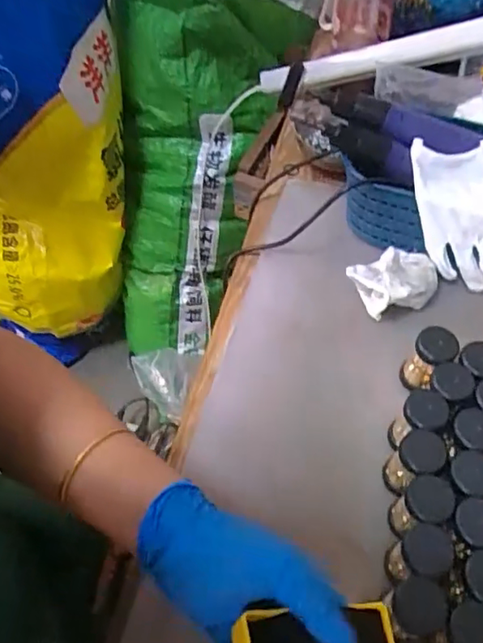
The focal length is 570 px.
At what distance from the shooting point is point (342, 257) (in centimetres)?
59.2

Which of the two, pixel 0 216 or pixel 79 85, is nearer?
pixel 79 85

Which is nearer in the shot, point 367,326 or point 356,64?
point 367,326

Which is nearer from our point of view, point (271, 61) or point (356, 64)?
point (356, 64)

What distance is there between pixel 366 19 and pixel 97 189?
0.45 meters

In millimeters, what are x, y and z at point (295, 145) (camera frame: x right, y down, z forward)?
(67, -218, 698)

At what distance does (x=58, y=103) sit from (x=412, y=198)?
45.3cm

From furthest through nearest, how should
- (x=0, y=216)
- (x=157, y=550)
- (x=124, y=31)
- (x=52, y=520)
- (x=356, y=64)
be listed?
(x=0, y=216), (x=124, y=31), (x=356, y=64), (x=52, y=520), (x=157, y=550)

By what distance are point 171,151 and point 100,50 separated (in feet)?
0.58

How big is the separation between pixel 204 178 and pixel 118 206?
0.14 meters

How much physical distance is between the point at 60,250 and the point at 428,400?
693mm

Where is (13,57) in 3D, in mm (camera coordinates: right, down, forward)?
(-257, -298, 644)

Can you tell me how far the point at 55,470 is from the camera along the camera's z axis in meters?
0.37

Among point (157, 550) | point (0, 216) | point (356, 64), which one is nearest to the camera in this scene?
point (157, 550)

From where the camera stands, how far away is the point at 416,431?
0.44 meters

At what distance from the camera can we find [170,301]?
1006 millimetres

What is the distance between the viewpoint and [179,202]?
36.07 inches

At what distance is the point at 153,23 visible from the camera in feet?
2.49

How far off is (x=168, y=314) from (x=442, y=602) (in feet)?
2.38

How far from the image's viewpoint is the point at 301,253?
0.60m

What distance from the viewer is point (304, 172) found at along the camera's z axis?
2.223 feet

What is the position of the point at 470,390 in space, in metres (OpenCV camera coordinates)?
(0.183, 0.055, 0.451)

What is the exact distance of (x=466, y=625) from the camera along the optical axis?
0.36m
